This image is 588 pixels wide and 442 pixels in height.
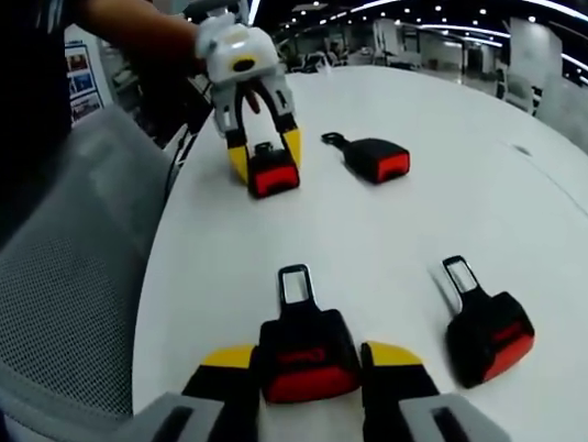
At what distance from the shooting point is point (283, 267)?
0.565ft

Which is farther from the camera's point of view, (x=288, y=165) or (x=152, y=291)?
(x=288, y=165)

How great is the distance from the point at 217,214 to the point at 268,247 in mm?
86

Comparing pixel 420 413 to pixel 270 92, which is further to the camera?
pixel 270 92

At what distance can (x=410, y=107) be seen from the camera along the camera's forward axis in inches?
17.78

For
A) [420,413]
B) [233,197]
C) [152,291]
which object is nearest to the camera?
[420,413]

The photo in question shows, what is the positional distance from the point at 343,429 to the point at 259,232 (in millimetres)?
168

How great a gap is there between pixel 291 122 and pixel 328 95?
1.503 ft

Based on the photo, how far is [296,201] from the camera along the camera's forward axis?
0.232 m

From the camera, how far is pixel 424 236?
0.169m

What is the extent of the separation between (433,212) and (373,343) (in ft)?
0.476

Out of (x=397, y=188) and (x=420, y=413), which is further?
(x=397, y=188)

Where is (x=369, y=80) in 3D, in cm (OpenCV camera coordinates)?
(29.9, -57.9, 78.7)

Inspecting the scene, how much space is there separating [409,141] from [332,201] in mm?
190

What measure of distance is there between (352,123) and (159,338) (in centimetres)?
41.9

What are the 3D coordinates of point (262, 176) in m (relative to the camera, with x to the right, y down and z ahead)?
(-0.032, -0.046, 0.233)

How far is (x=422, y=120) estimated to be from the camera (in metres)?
0.376

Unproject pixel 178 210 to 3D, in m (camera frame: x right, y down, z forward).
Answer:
(-0.146, -0.016, 0.269)

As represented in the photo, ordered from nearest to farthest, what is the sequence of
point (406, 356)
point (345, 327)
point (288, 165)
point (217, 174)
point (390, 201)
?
point (406, 356), point (345, 327), point (390, 201), point (288, 165), point (217, 174)

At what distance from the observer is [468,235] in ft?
0.522

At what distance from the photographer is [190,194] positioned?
0.964 feet

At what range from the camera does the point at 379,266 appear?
6.17 inches

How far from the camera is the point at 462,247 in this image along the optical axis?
0.498 ft
